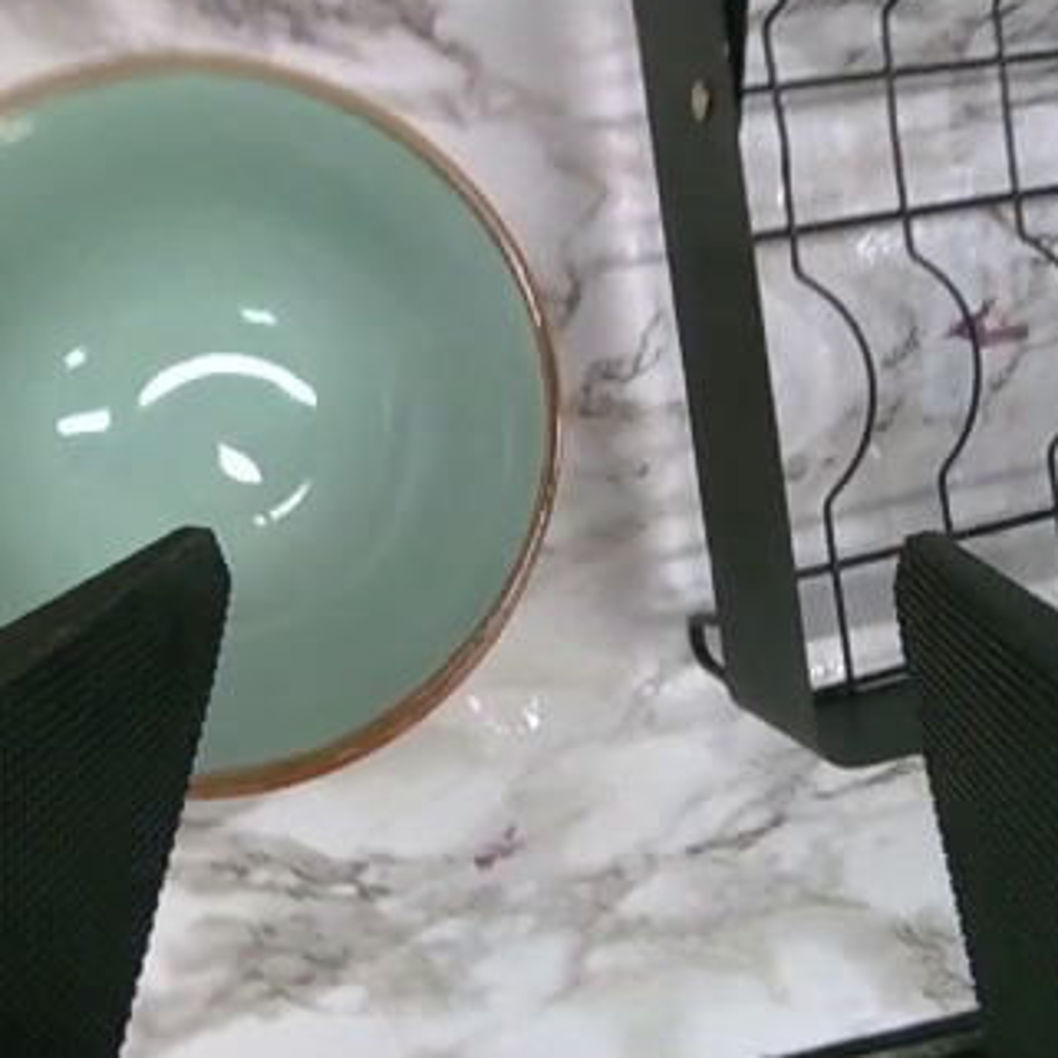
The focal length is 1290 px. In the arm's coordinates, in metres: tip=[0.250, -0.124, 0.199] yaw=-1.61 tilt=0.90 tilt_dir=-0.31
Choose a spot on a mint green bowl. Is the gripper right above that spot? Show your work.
Mint green bowl: pixel (179, 413)
Going straight down, the gripper lands at: (438, 495)
Offset right in the picture ≈ -0.043 m
Offset up in the picture ≈ 0.014 m
Picture right, in the arm's axes = (cos(yaw), sin(yaw)) = (cos(-1.61), sin(-1.61)) = (-0.039, -0.999)
Picture up, in the arm's axes = (-sin(yaw), cos(yaw)) = (0.999, -0.039)
Move = offset right × picture right + offset up × picture up = -0.043 × (-0.039, -0.999) + 0.014 × (0.999, -0.039) = (0.016, 0.042) m
Goal = tip + move = (0.250, -0.124) + (0.016, 0.042) = (0.266, -0.082) m
Distance to move = √(0.016² + 0.042²) = 0.045 m
Lined up (within 0.02 m)? 0.045 ≥ 0.02, so no
